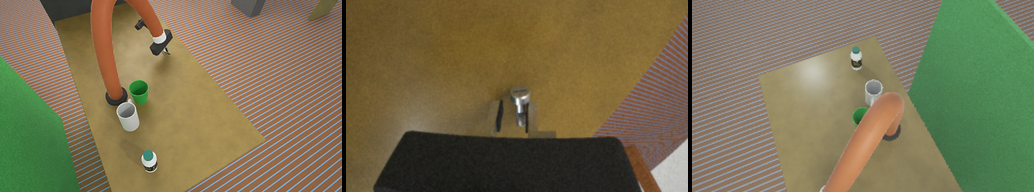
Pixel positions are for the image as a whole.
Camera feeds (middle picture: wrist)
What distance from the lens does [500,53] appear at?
0.14m

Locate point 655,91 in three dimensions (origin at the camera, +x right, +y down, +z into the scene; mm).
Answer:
(1338, -25, 1779)

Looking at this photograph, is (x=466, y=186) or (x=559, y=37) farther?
(x=559, y=37)

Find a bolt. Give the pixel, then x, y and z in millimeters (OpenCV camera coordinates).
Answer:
[519, 98], at (2, 2, 153)

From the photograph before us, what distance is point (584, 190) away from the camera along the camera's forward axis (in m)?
0.08

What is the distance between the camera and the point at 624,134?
2.20 m

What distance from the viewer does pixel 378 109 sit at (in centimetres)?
15.5

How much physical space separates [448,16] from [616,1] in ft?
0.37

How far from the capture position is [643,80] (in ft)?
5.33

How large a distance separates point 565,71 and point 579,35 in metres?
0.03

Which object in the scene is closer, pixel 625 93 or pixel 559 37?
pixel 559 37

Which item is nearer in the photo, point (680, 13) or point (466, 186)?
point (466, 186)

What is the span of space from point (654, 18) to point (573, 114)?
0.12 m

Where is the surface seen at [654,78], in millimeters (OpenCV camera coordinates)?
(1232, -138, 1645)

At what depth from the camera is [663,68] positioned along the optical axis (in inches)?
62.13

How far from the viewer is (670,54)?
147.6 centimetres

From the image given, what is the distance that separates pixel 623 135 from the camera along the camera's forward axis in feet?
7.23
